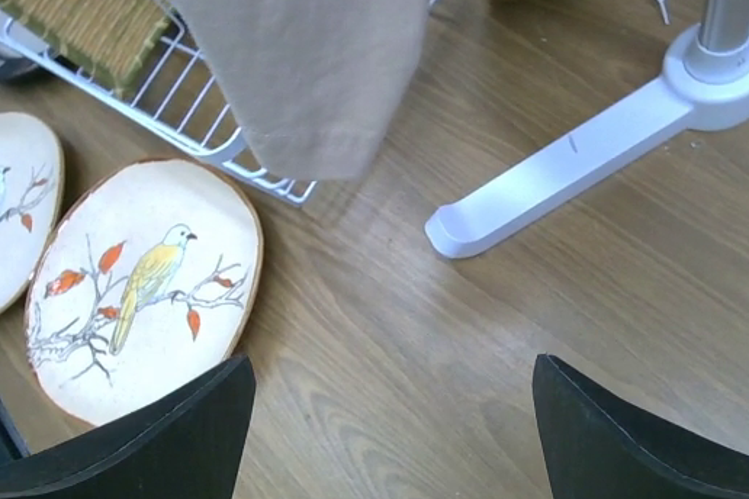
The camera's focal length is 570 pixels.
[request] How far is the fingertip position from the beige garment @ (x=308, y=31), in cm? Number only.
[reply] 13.2
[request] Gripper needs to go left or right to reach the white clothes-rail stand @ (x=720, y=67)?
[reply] right
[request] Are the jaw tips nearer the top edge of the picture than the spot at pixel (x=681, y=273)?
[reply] no
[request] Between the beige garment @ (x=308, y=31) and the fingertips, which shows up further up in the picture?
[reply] the beige garment @ (x=308, y=31)
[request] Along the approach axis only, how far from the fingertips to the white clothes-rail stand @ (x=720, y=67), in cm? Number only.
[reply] 20.1
